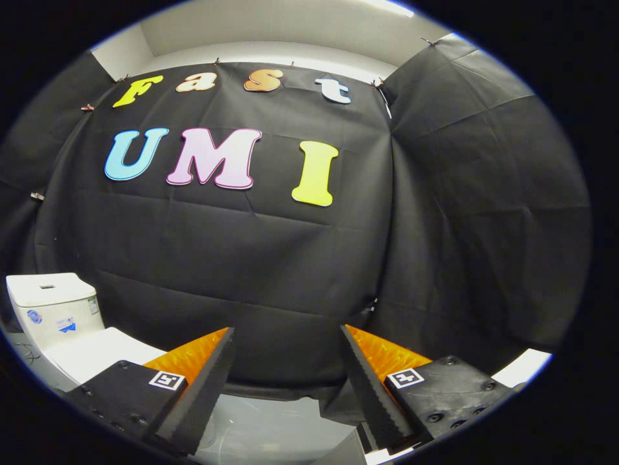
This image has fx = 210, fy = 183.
1. The point at (365, 173) nearer to the lens than the black cloth wall @ (258, 277)?
No
2. The point at (313, 199) nearer to the lens than the point at (365, 141)?
Yes
3. How far is it from the black cloth wall @ (258, 277) over to the point at (295, 194)? Answer in a sentence.
distance from the black cloth wall @ (258, 277) to the point at (295, 194) is roughly 0.399 meters
4. How far does the point at (248, 297) sit from the point at (365, 173)? Answer in a sentence.
From the point at (365, 173) to the point at (248, 297) it is 0.799 meters.
5. distance from camera to the point at (295, 194)? Answer in a sentence.
The z-distance from the camera to the point at (295, 194) is 0.833 meters.
6. depth from camera for the point at (255, 359)
Answer in a sentence.
The point at (255, 359) is at a depth of 0.695 meters.
7. Estimate how far from the lens the point at (248, 297) is. Answer in a sentence.
Along the camera's viewing axis, the point at (248, 297) is 0.731 meters out.
8. The point at (313, 199) is how far from the point at (255, 359)? Answer in a sentence.
The distance from the point at (255, 359) to the point at (313, 199) is 0.794 meters.
